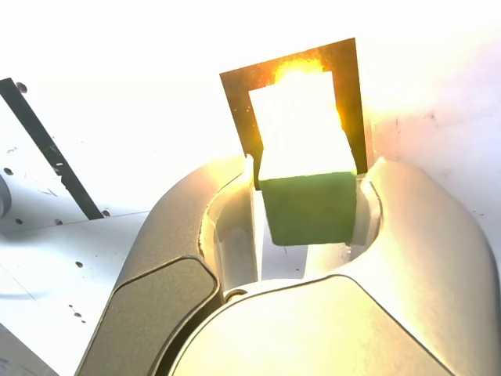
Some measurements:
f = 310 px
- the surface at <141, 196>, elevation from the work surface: 0.0 centimetres.
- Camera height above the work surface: 23.2 centimetres.
